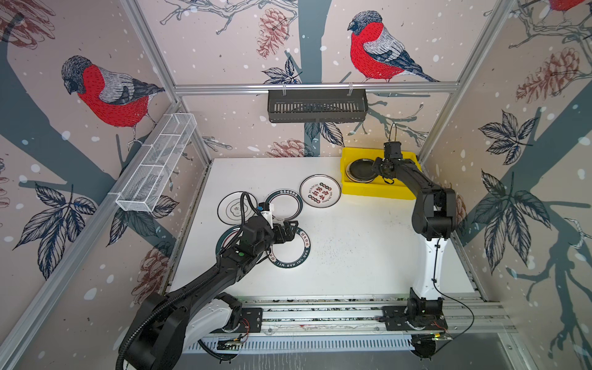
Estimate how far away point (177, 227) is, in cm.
101.9
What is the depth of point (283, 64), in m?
0.93
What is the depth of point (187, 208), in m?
1.10
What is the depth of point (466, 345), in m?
0.70
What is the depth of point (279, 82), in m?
0.98
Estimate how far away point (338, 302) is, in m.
0.81
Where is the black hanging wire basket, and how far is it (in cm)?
(319, 105), 109.3 cm
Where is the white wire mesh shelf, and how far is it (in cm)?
(141, 189), 72.0 cm
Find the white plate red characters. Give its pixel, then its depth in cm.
(318, 191), 110.4 cm
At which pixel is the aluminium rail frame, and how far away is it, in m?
(328, 316), 0.758 m
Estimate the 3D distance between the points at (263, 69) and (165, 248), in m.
0.84
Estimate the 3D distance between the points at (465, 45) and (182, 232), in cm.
140.4
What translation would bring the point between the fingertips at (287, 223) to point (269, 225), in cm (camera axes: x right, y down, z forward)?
-5.9, -0.6, -7.2
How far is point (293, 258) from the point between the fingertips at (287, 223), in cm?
14.9
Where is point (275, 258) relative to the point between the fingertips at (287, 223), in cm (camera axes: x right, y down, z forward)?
-5.0, 14.3, 2.7
